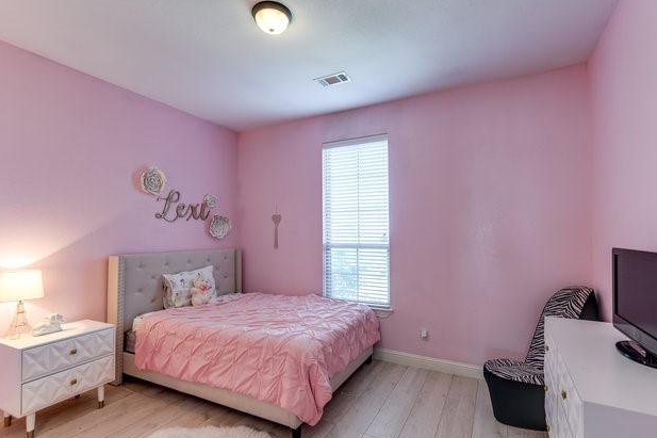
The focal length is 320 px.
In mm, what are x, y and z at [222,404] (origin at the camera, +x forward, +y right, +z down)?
(2396, -789, 1374)

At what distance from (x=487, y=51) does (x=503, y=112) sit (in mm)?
648

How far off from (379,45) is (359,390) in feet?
9.09

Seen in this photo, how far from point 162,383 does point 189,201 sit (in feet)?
6.24

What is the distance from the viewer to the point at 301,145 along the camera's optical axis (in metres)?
3.94

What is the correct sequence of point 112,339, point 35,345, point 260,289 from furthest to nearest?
point 260,289 > point 112,339 > point 35,345

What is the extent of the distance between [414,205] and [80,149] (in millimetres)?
3074

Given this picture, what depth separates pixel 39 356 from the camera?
2.15m

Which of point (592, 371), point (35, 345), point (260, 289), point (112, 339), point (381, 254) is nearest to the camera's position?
point (592, 371)

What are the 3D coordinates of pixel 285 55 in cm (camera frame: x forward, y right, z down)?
(251, -33, -128)

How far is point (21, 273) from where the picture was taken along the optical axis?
88.3 inches

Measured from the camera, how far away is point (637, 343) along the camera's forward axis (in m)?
1.50

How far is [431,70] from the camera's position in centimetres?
273

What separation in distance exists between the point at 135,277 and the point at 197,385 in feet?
3.96

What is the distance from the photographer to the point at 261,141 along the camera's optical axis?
4261 millimetres

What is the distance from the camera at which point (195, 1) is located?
1.91 m

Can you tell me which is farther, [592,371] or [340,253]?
[340,253]

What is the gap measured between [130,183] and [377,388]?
118 inches

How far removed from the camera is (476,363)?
2.93m

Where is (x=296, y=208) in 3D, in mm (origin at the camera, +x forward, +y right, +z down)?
(3948, -393, -133)

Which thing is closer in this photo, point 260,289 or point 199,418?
point 199,418

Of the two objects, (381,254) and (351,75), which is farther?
(381,254)

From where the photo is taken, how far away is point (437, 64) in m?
2.63
